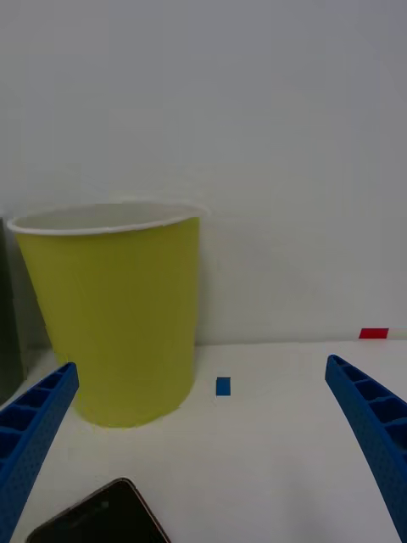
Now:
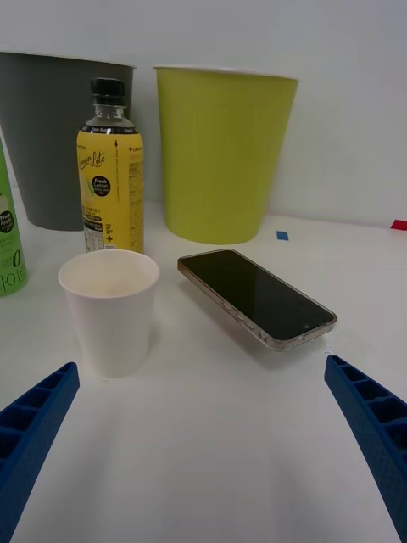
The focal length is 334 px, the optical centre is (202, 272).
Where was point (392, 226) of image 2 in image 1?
[360, 336]
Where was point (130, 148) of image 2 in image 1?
out of view
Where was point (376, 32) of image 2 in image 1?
[289, 140]
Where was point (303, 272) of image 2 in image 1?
[245, 469]
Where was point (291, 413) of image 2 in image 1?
out of view
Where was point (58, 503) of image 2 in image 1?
out of view
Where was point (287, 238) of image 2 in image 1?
[228, 390]
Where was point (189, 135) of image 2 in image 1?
[62, 305]
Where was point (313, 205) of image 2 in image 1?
[261, 327]
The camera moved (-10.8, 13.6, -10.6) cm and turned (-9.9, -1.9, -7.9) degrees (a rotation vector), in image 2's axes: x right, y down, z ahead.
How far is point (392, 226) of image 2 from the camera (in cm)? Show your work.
In image 1: (360, 336)
Lens distortion: small
Without the rotation = (360, 336) rotated by (9.9, 1.9, 7.9) degrees = (364, 300)
Shift in y = 300 - 226 = 74 px
Pixels from centre = 300 - 272 = 28 px
Depth = (focal length · move down - pixels from centre · move ahead) / shift = (334 · 13.6 - 28 · (-10.6)) / 74 = (4542.4 - (-296.8)) / 74 = 4839.2 / 74 = 65.4 cm
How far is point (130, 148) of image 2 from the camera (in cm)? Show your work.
In image 1: out of view, so can't triangulate
Estimated depth ≈ 30.7 cm
